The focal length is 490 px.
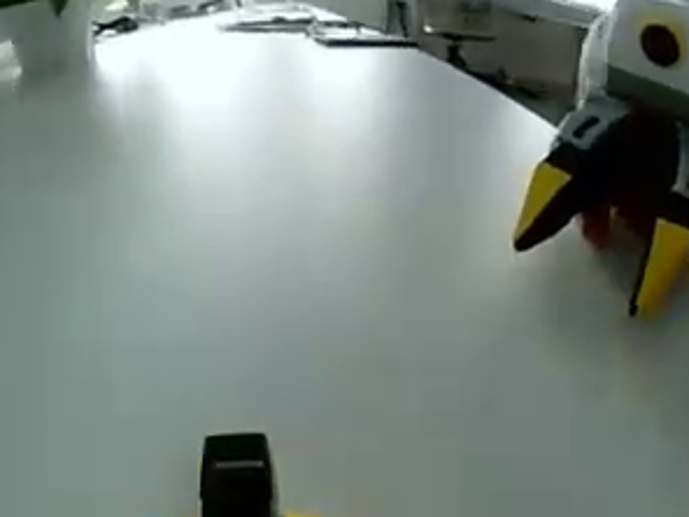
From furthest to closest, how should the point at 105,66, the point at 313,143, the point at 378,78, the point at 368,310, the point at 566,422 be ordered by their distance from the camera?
the point at 105,66 → the point at 378,78 → the point at 313,143 → the point at 368,310 → the point at 566,422

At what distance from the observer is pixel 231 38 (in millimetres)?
803

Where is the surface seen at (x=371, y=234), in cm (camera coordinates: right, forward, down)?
(1.4, 26.0, -1.3)

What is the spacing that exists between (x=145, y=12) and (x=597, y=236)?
4.442 feet

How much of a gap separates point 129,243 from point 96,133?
203 mm

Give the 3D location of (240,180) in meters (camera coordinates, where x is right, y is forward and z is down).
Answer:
(-0.064, 0.305, -0.050)

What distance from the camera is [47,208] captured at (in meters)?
0.267

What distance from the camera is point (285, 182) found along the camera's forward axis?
304mm

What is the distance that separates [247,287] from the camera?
21.4 cm

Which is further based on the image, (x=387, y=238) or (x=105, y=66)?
(x=105, y=66)

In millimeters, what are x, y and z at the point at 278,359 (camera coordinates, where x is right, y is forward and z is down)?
(-24, 179, 37)

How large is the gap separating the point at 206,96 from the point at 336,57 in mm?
261

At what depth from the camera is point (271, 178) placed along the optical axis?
30.8 centimetres

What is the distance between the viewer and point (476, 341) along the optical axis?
19.7cm

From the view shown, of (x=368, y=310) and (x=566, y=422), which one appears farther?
(x=368, y=310)

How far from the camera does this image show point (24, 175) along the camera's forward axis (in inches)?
12.16

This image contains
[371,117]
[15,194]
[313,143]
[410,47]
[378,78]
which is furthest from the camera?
[410,47]

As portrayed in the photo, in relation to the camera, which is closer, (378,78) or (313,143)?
(313,143)

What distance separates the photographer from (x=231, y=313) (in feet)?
0.653

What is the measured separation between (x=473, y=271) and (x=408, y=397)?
0.296 ft

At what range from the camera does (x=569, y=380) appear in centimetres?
18.2

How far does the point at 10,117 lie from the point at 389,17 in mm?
1920

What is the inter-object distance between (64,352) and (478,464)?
0.160 meters
